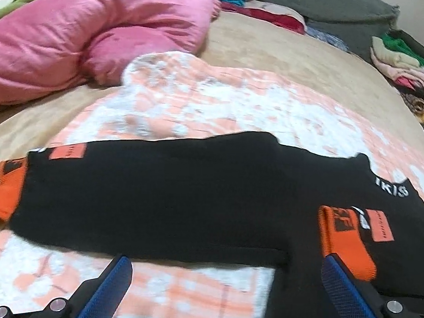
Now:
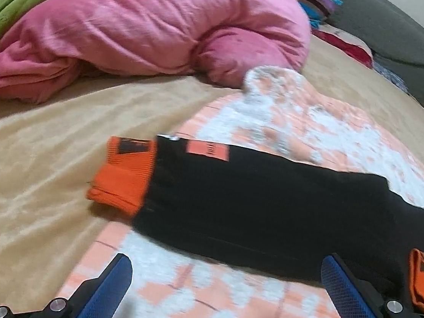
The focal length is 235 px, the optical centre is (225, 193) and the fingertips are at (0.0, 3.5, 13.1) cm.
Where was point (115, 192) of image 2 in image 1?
out of view
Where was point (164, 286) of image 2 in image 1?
[30, 275]
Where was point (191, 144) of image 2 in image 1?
[55, 150]
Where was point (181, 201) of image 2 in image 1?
[41, 202]
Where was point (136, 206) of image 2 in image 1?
[9, 213]
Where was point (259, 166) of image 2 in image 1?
[112, 154]
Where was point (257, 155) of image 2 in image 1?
[114, 144]
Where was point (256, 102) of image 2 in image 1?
[126, 93]
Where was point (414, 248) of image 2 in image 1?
[322, 205]
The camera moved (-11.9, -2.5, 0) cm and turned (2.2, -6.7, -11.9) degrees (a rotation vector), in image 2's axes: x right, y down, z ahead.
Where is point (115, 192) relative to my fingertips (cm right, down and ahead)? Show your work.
Match in image 1: out of view, so can't triangulate
Estimated depth ≈ 17.6 cm
Right of the camera ≈ -8.9 cm
Down from the camera ≈ 0.0 cm
From the fingertips = (right, down, depth) - fingertips = (-8.9, 0.0, 17.6) - (0.0, 3.5, 13.1) = (-8.9, -3.5, 4.5) cm
Between the fingers? no
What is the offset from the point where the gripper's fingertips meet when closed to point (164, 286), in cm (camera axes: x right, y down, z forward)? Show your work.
Match in image 1: (30, 275)
Lens distortion: too large to triangulate
Estimated depth ≈ 15.7 cm
Right of the camera ≈ -4.4 cm
Down from the camera ≈ 6.8 cm
From the fingertips = (right, down, depth) - fingertips = (-4.4, 6.8, 15.7) - (0.0, 3.5, 13.1) = (-4.4, 3.3, 2.6) cm
Between the fingers? no
